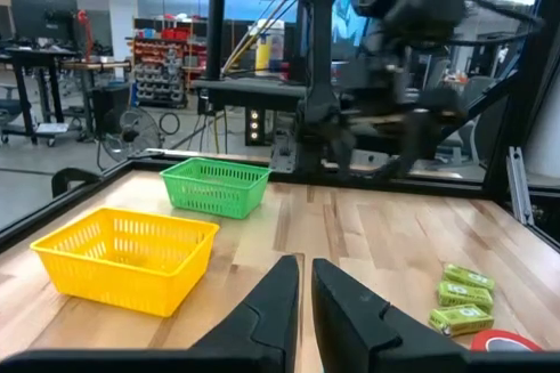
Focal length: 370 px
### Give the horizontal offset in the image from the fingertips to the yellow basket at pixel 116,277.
That's 0.156 metres to the left.

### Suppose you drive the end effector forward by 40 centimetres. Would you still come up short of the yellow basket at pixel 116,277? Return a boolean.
false

